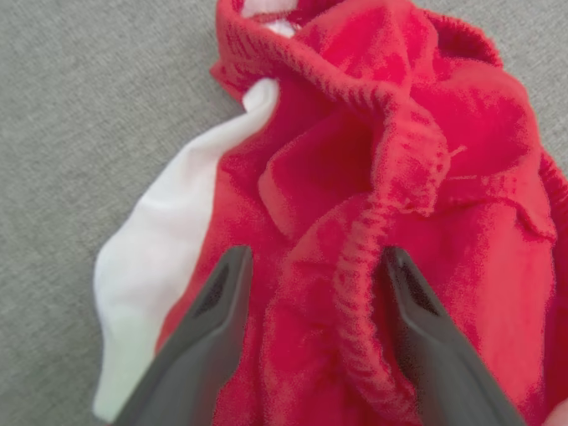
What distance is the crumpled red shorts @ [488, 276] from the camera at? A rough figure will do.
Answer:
about 10 cm
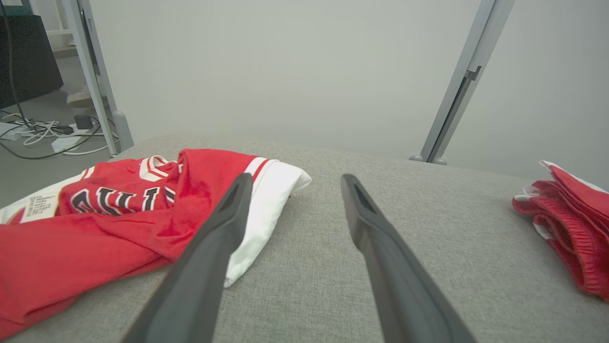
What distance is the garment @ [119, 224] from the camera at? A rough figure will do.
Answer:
about 18 cm
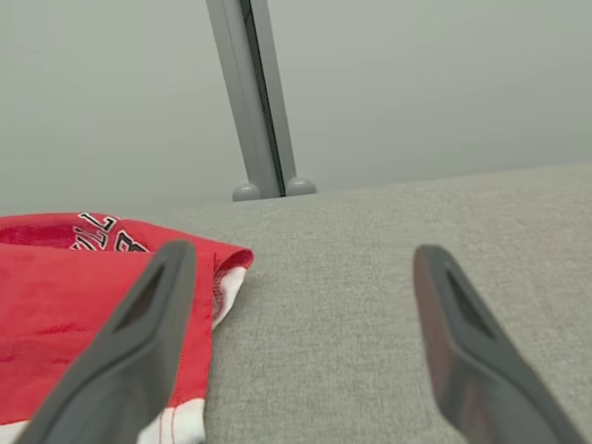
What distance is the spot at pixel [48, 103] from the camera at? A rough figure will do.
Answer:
about 68 cm
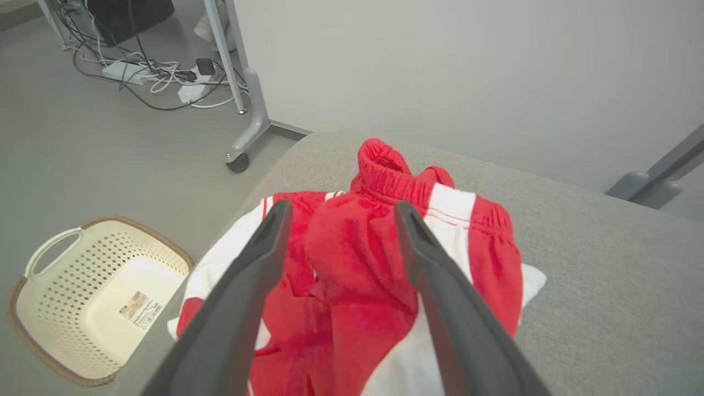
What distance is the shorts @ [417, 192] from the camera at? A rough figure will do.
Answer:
about 13 cm
